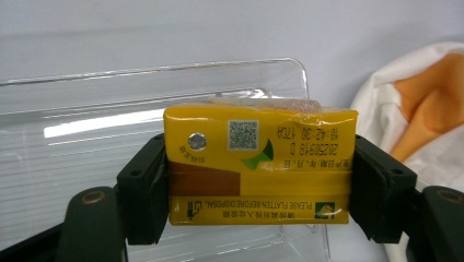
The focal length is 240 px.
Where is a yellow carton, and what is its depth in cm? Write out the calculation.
Position in the image: (259, 151)
Opposite edges: (169, 162), (351, 162)
Apparent span = 351 − 169 = 182 px
Physical span ≈ 6.3 cm
Distance = focal length × physical span ÷ apparent span = 240 × 6.3 ÷ 182 = 8.3 cm
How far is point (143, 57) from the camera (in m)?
0.210
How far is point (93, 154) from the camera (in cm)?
20.1
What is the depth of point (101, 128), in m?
0.202
